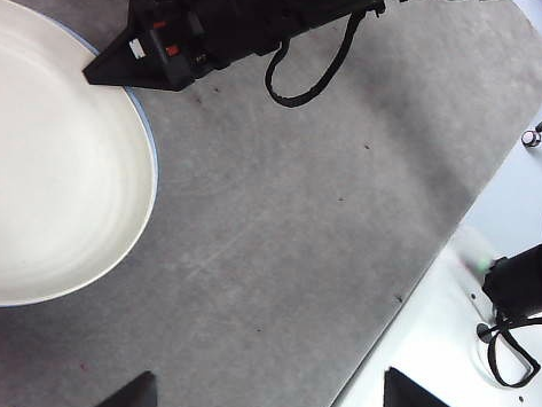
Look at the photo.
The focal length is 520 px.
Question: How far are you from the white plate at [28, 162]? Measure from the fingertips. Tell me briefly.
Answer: About 262 millimeters from the white plate.

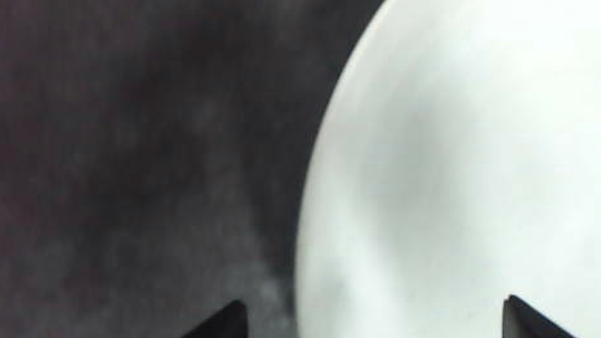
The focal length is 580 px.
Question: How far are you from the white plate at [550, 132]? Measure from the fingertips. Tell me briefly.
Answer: About 95 millimeters from the white plate.

